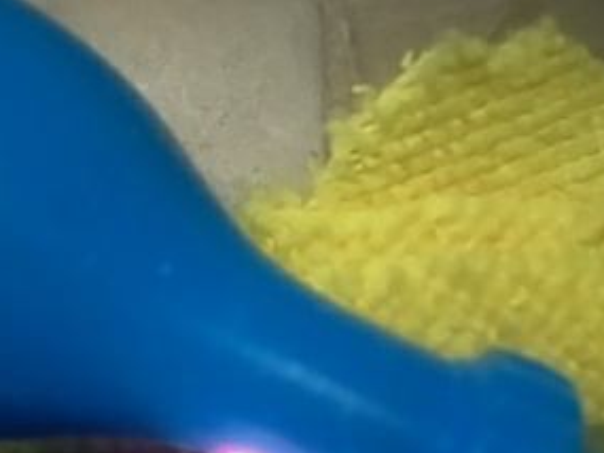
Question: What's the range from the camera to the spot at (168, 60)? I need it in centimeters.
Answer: 7.4 centimeters.

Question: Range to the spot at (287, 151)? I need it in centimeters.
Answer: 7.4 centimeters.

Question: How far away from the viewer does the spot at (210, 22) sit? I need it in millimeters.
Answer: 74 millimeters.

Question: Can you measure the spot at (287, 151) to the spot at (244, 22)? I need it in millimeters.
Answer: 14 millimeters.

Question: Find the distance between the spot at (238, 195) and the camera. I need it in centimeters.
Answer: 7.3 centimeters.

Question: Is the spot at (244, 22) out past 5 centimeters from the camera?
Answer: Yes.

